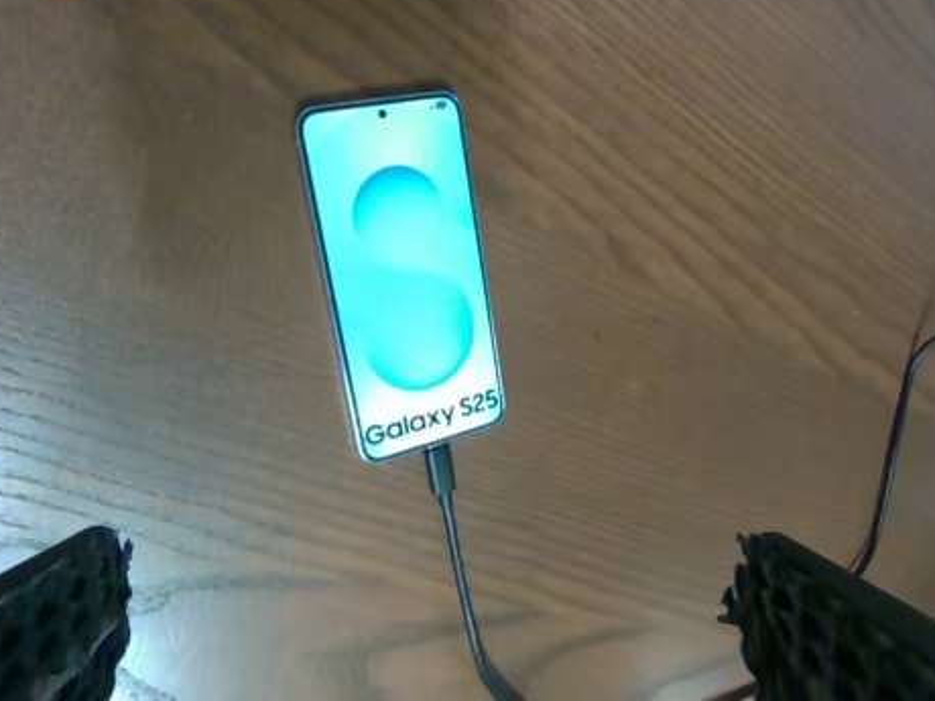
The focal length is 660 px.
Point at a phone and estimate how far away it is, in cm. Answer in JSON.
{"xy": [387, 163], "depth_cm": 26.2}
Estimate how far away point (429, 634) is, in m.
0.31
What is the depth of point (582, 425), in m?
0.33
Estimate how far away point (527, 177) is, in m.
0.30
